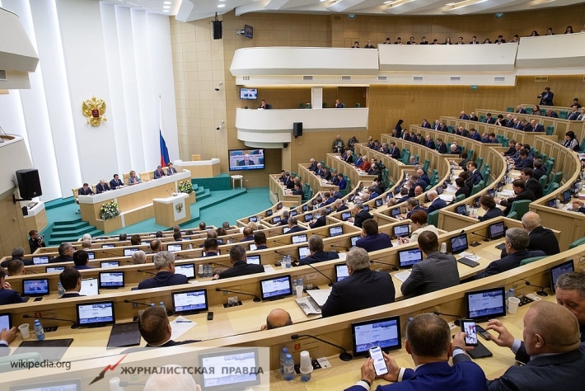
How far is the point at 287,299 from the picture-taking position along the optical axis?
4016 millimetres

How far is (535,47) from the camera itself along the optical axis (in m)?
14.9

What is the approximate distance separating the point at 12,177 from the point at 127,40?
9749mm

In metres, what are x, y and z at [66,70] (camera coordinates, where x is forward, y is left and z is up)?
(14.05, 8.40, 4.63)

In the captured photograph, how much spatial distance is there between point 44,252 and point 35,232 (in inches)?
53.5

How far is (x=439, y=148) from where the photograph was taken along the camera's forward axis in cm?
1248

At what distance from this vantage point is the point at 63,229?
11547 mm

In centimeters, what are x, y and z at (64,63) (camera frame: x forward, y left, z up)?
(1403, 844, 487)

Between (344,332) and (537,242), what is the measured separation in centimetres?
290

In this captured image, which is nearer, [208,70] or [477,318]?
[477,318]

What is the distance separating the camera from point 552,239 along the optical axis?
4.29 m

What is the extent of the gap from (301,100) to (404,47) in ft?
16.5

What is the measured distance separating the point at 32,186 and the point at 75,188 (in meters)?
5.53

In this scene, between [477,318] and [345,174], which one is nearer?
[477,318]

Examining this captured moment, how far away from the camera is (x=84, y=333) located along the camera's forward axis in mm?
3564

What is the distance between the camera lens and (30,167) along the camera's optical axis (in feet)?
31.3

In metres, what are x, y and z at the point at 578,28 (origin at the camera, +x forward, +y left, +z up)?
(15.78, -11.93, 6.95)

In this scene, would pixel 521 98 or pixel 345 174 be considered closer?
pixel 345 174

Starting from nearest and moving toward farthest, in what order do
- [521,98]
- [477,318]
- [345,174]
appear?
[477,318], [345,174], [521,98]

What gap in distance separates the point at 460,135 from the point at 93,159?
546 inches

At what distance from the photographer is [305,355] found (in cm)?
250

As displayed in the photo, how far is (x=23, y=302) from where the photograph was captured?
409cm

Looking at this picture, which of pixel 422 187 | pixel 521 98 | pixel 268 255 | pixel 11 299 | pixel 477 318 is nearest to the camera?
pixel 477 318
